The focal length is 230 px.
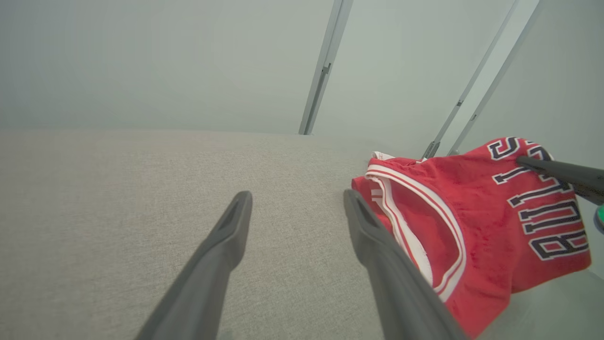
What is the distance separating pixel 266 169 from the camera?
33.3 cm

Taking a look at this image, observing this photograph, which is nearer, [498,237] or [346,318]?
[346,318]

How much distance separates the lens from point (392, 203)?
285 mm

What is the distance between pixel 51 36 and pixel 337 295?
2.096 ft

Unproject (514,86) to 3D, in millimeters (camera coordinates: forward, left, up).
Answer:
(1114, -1070, 396)

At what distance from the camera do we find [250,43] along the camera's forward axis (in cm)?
60.4

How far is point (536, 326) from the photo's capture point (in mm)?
252

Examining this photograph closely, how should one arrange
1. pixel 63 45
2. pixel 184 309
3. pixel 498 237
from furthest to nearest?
pixel 63 45 → pixel 498 237 → pixel 184 309

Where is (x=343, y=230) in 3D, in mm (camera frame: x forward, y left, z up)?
(268, -50, -75)

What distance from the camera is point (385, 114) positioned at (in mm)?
1044

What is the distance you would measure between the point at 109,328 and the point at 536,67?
1.63 meters

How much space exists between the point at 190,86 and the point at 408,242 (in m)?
0.59

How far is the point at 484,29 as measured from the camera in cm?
103.7

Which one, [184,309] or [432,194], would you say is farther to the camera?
[432,194]

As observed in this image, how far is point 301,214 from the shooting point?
0.27 meters

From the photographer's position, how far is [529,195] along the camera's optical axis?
23.9cm

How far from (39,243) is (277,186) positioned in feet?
0.72

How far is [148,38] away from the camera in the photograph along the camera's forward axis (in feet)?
1.60

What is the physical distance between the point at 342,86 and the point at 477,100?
2.851 feet

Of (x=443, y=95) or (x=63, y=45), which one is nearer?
(x=63, y=45)

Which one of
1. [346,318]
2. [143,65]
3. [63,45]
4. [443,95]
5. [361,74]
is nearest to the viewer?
[346,318]

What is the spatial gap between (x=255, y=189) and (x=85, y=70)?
1.577 ft

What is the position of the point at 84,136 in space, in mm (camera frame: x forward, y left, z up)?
(300, 286, 39)
